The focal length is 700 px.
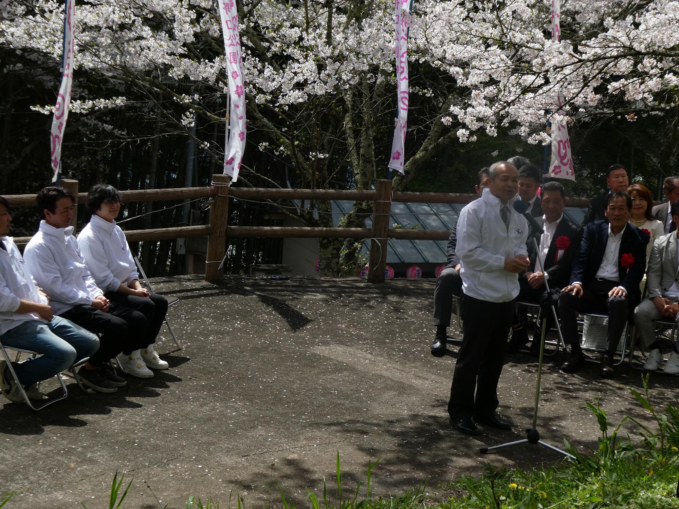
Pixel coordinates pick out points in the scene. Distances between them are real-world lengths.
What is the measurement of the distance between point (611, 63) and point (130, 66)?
7267 millimetres

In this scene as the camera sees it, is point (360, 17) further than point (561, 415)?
Yes

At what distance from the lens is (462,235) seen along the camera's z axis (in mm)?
4379

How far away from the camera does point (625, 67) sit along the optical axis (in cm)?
693

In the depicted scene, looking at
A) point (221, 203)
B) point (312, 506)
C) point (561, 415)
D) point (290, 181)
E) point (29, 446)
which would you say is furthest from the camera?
point (290, 181)

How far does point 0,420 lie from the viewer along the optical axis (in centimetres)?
429

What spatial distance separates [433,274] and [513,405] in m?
9.28

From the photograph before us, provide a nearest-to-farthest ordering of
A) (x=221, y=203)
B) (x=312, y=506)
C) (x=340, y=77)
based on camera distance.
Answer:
1. (x=312, y=506)
2. (x=221, y=203)
3. (x=340, y=77)

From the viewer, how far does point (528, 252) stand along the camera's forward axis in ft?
20.8

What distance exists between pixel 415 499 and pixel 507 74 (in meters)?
5.23

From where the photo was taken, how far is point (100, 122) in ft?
44.4

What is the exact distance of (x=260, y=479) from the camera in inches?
142

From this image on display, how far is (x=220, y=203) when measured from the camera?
821 cm

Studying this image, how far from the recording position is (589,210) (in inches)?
267

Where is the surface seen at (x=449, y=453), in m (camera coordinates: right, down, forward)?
(0.64, 1.16, 4.07)

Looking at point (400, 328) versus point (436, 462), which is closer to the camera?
point (436, 462)

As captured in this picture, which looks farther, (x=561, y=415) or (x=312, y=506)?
(x=561, y=415)

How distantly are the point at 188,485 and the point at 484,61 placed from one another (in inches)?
257

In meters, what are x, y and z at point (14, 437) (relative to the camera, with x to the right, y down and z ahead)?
(-1.88, 1.06, 4.03)

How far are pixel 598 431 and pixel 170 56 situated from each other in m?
8.28

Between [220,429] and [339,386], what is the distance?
1243 mm

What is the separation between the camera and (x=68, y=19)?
687 cm

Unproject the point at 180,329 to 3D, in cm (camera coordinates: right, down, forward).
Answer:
(-151, 72, 665)
